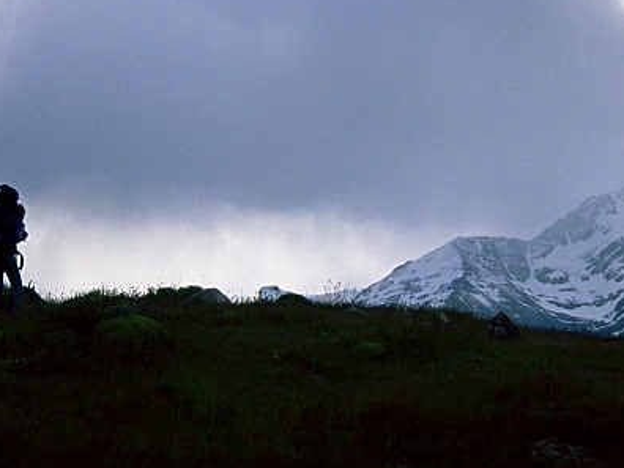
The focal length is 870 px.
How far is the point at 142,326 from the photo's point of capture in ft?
70.6

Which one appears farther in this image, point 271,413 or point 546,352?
point 546,352

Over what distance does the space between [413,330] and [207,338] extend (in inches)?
216

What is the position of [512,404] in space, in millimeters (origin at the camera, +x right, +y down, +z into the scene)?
(3750, 3163, 16487)

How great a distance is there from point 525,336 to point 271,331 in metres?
8.21

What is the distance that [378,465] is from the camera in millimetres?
14223

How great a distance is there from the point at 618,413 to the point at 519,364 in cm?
645

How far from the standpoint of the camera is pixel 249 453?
14.6 metres

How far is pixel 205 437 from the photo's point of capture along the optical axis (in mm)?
15349

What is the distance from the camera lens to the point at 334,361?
68.3 ft

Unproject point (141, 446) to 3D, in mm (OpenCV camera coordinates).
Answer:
(-2745, 3408, 14593)

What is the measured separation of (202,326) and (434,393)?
27.5 feet

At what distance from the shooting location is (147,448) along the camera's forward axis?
1457 centimetres

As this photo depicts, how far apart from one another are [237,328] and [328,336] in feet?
8.70

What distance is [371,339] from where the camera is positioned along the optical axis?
905 inches

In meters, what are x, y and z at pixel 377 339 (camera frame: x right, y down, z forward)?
(1.72, 2.75, 23.10)

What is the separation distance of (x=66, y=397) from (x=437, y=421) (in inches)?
269

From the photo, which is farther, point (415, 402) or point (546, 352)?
point (546, 352)

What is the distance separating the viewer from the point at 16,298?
2339cm

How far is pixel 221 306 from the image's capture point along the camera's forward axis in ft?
93.1
